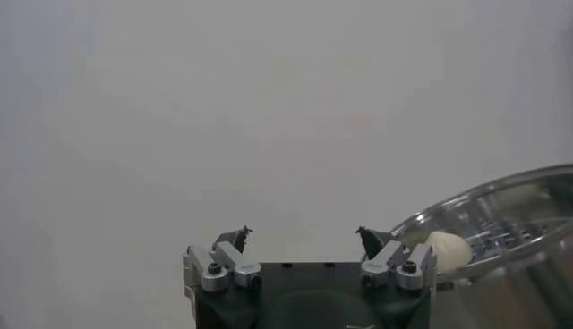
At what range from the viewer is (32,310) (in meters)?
0.631

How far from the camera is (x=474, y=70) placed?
2.659 ft

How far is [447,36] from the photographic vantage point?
0.818 m

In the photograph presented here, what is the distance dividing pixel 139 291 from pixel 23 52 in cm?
58.1

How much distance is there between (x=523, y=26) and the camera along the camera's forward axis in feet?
2.794

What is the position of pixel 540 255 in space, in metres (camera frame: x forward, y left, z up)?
(0.234, -0.203, -0.069)

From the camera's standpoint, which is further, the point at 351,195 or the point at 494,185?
the point at 351,195

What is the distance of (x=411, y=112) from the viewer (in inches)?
30.33

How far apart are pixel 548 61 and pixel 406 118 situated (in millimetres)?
473

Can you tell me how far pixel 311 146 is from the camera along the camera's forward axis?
0.718m

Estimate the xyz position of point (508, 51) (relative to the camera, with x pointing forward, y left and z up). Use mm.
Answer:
(831, -632, 335)

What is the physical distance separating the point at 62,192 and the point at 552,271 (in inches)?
32.30

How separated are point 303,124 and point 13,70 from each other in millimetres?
647

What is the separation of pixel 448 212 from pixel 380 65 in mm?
433

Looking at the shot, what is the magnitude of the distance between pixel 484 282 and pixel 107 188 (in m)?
0.704

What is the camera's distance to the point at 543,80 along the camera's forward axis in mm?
822

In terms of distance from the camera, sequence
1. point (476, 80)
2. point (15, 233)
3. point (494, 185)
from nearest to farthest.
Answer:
point (494, 185) → point (15, 233) → point (476, 80)

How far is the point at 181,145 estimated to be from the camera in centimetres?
67.9

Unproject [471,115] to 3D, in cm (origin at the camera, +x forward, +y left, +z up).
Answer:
(78.4, -49.4, 14.3)

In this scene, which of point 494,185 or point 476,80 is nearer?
point 494,185

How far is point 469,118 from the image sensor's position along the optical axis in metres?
0.782

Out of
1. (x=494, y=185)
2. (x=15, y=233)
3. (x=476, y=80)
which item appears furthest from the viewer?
(x=476, y=80)

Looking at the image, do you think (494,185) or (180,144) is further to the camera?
(180,144)
